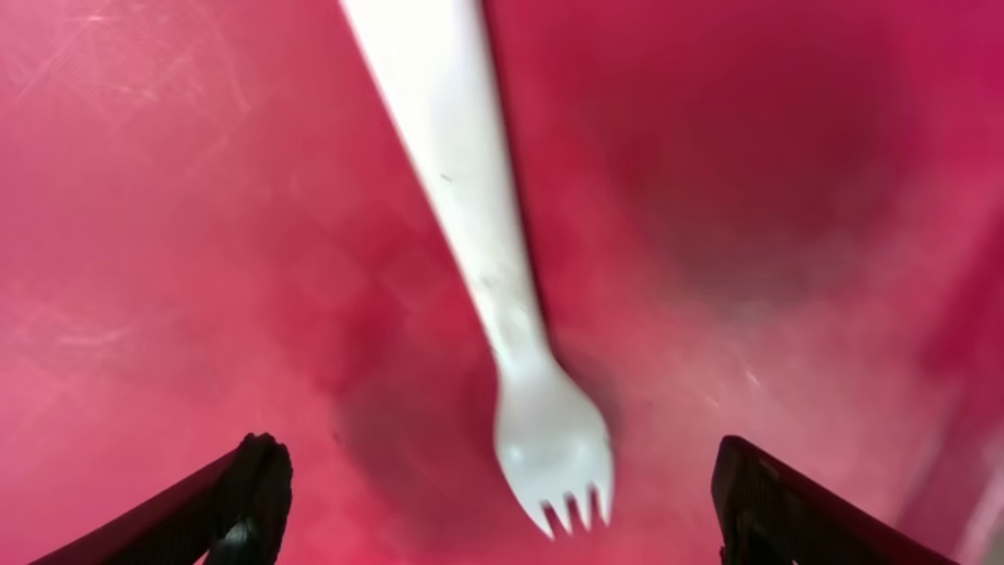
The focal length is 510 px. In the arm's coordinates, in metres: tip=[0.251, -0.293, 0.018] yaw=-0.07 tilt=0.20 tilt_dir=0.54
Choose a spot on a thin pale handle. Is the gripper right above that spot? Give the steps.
Thin pale handle: at (424, 38)
Spot straight below the gripper: (481, 389)
Gap right in the image ~ -0.010 m
Gap up in the image ~ 0.073 m
Image right, in the arm's axes = (cos(yaw), sin(yaw)) = (cos(-0.07), sin(-0.07)) = (0.998, -0.070)
Image up, in the arm's axes = (-sin(yaw), cos(yaw)) = (0.070, 0.998)
Move = gap right * image right + gap up * image up = -0.010 * (0.998, -0.070) + 0.073 * (0.070, 0.998) = (-0.005, 0.074) m
New position = tip + move = (0.251, -0.293) + (-0.005, 0.074) = (0.246, -0.219) m
Distance to move = sqrt((-0.005)**2 + 0.074**2) = 0.074 m
Lined up (within 0.02 m)? 0.074 >= 0.02, so no
